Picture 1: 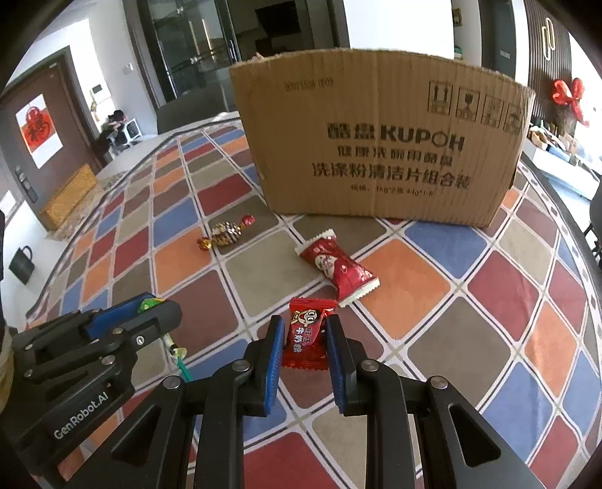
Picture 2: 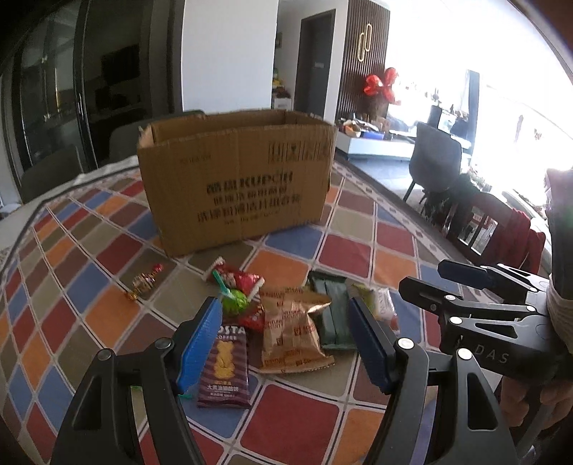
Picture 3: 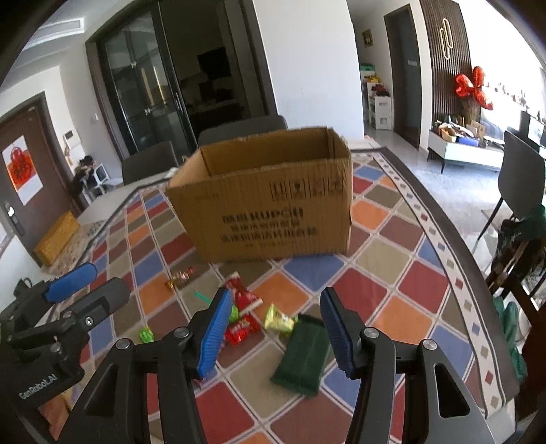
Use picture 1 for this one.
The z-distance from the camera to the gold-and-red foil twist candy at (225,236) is 21.0 centimetres.
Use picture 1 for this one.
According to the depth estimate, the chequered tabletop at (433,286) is 16.0 centimetres from the camera.
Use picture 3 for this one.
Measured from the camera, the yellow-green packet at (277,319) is 23.0 centimetres away.
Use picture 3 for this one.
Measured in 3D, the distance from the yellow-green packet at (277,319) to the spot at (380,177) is 40.3 centimetres.
